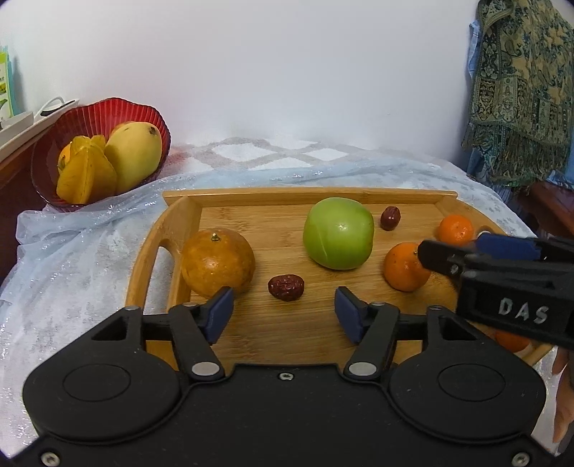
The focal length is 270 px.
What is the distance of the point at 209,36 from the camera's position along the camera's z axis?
40.4cm

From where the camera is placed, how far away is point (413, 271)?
7.61 inches

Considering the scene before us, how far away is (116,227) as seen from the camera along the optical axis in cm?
25.7

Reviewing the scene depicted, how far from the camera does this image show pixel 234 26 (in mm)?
400

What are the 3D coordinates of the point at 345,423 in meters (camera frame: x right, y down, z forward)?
(0.012, 0.040, 0.043)

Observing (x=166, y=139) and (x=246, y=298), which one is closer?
(x=246, y=298)

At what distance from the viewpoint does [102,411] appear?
0.120ft

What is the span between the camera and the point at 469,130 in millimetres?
541

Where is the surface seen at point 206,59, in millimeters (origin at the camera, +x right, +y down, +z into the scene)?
(-154, -326, 433)

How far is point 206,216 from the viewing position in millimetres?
270

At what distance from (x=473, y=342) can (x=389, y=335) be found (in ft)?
0.092

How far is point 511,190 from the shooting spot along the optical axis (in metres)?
0.528

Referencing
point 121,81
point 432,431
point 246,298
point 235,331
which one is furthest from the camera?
point 121,81

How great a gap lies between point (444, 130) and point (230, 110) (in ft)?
1.813

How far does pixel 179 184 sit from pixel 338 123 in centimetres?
40.4

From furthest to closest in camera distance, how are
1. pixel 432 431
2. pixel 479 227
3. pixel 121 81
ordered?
pixel 121 81 → pixel 479 227 → pixel 432 431

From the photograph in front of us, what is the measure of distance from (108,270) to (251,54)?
45.4cm

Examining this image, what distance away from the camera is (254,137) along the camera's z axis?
1.802ft

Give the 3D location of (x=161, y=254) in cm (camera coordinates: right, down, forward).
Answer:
(-11.3, 2.6, 22.6)

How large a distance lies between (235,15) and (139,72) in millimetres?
220

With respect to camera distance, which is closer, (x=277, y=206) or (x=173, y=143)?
(x=277, y=206)

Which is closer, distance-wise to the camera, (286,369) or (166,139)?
(286,369)

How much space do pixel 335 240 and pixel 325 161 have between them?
29.0 cm
